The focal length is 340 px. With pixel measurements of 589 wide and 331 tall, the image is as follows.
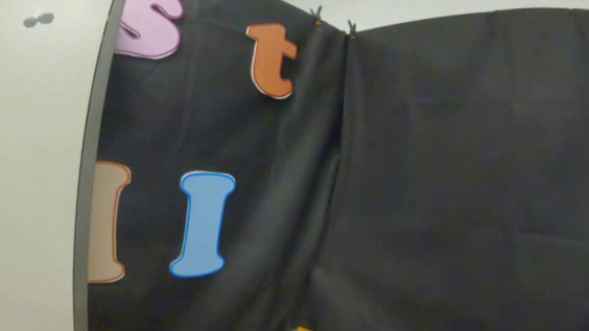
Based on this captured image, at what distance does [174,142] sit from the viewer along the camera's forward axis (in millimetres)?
754

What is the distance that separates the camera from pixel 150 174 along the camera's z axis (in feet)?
2.340

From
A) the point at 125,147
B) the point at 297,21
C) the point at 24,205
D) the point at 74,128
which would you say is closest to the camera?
the point at 24,205

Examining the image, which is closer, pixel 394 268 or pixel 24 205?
pixel 24 205

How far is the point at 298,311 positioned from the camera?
1036mm

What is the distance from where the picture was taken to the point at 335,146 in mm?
1123

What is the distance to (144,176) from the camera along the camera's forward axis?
2.308 ft

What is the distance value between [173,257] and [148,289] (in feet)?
0.377

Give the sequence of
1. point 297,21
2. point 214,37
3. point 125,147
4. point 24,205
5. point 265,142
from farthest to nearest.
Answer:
point 297,21 → point 265,142 → point 214,37 → point 125,147 → point 24,205

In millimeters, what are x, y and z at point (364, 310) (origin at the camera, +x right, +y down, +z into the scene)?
(240, 480, 918)

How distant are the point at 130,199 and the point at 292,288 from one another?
61.9cm

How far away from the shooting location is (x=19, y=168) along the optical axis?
25.3cm

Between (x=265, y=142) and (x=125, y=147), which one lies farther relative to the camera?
(x=265, y=142)

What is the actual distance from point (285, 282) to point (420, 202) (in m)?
0.496

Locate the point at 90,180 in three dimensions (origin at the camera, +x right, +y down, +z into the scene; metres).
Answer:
(-0.215, 0.014, 0.306)

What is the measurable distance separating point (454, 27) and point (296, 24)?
0.550 m

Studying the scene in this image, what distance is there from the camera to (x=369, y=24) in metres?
1.369

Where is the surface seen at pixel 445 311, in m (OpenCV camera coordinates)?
(0.443, 0.420, 0.775)

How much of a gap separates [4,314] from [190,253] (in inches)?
22.52

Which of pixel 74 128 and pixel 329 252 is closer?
pixel 74 128

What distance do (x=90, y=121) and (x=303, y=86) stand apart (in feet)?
2.662

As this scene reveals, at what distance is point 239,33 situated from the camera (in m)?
0.895

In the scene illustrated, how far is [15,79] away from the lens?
25.0 centimetres
